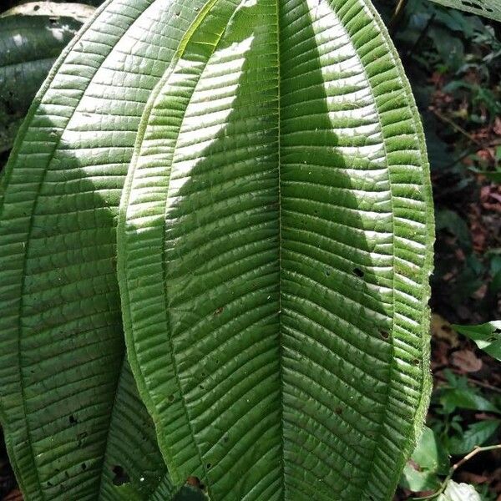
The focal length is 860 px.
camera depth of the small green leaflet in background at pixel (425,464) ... 34 in
